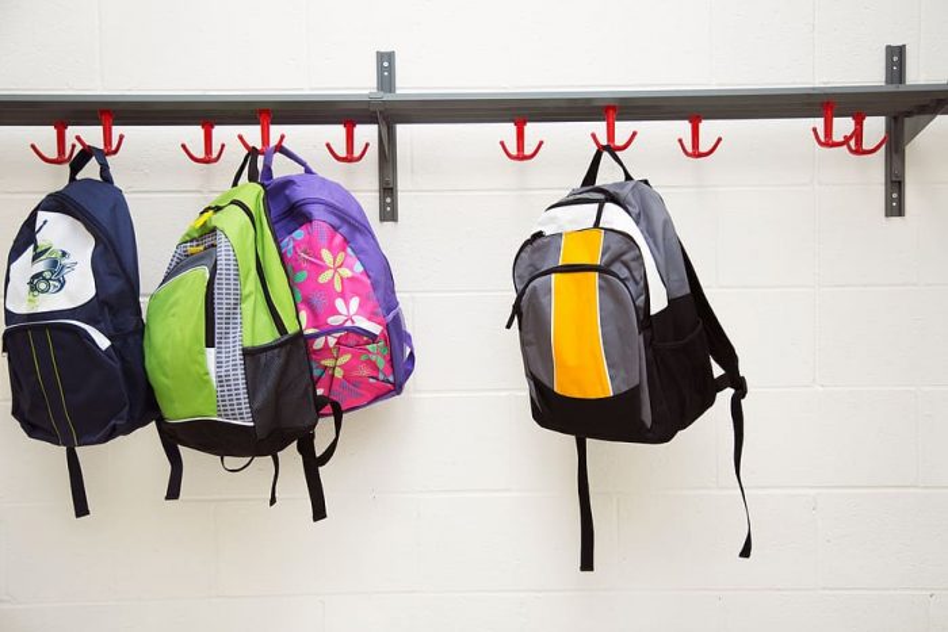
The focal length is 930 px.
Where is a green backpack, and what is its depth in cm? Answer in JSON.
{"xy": [232, 347], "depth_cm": 165.5}
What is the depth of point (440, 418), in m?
1.986
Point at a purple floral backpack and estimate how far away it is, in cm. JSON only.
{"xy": [339, 287], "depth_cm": 172.3}
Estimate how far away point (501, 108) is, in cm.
183.3
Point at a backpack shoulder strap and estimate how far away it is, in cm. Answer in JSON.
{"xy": [722, 380], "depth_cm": 176.2}
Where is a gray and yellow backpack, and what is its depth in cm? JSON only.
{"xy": [616, 329], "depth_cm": 166.1}
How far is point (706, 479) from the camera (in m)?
1.982
